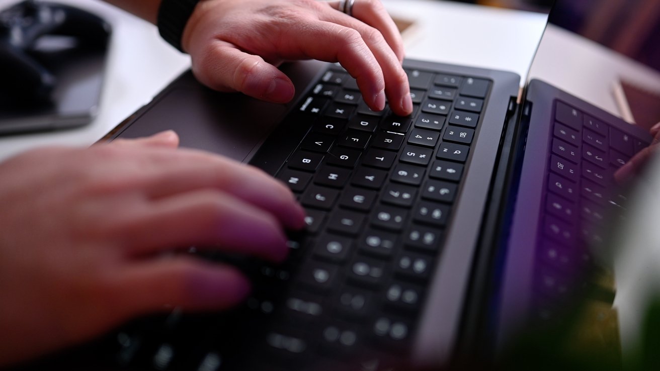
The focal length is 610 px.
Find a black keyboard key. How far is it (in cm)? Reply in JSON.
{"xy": [286, 347], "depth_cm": 18.5}
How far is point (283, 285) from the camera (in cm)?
19.9
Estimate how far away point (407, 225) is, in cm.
21.5
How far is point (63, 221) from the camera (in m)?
0.20
